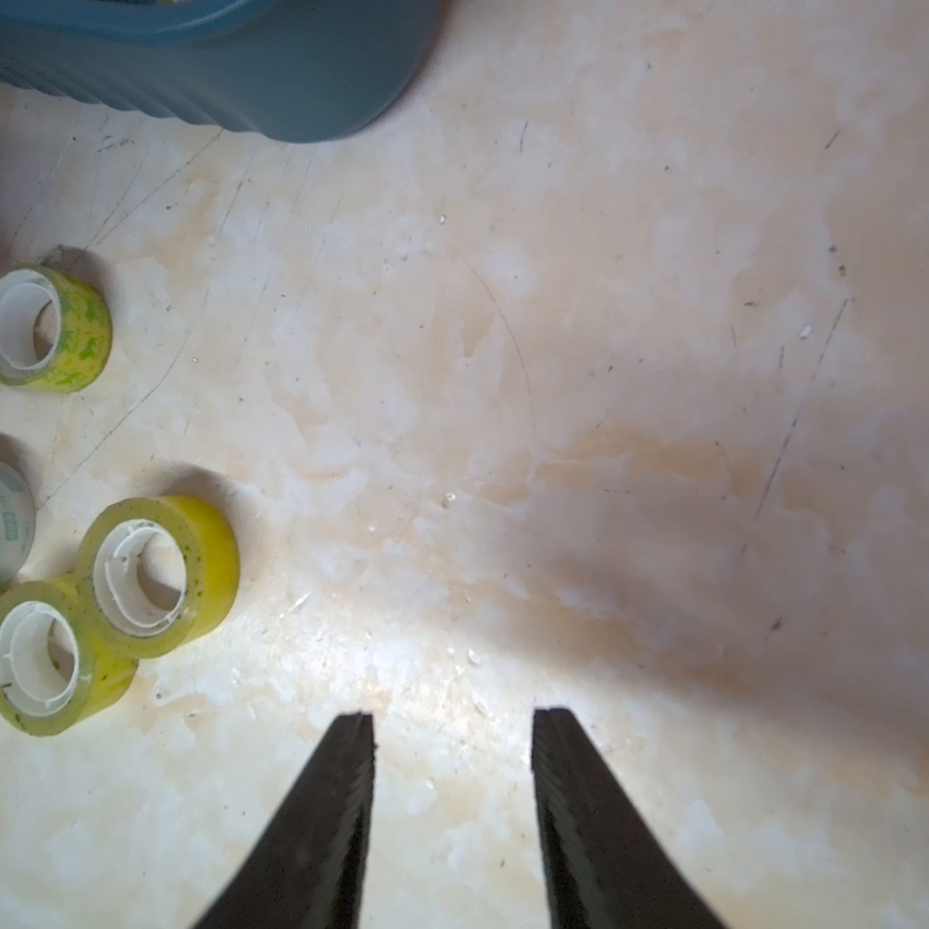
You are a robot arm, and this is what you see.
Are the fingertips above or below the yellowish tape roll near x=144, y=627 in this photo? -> In the photo, the fingertips are below the yellowish tape roll near x=144, y=627.
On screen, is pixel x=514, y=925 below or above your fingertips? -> In the frame, pixel x=514, y=925 is below the fingertips.
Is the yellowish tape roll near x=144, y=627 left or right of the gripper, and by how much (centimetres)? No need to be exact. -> 10 centimetres to the left to line up with the yellowish tape roll near x=144, y=627.
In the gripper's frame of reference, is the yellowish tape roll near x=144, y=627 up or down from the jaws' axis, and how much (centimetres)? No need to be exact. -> The up/down move of the end effector in its own frame that lines it up with the yellowish tape roll near x=144, y=627 is 3 centimetres down.
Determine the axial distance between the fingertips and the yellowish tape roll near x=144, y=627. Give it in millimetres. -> It's 65 millimetres.
